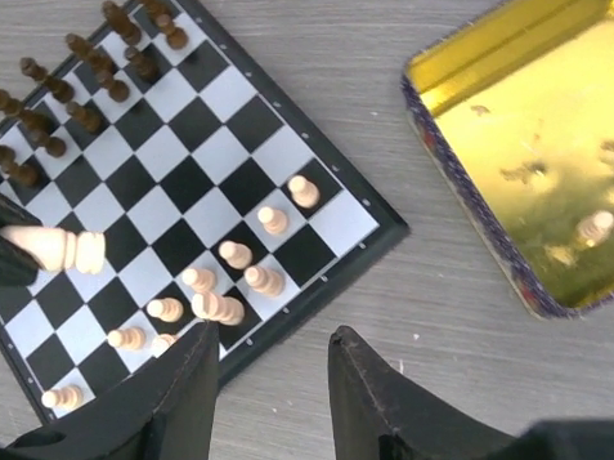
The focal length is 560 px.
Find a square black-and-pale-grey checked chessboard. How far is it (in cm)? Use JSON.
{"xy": [167, 181], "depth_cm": 39.6}
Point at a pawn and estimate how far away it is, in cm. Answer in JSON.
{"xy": [304, 191], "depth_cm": 34.5}
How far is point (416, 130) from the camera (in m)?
0.369
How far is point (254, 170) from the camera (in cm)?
37.9
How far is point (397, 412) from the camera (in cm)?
8.5
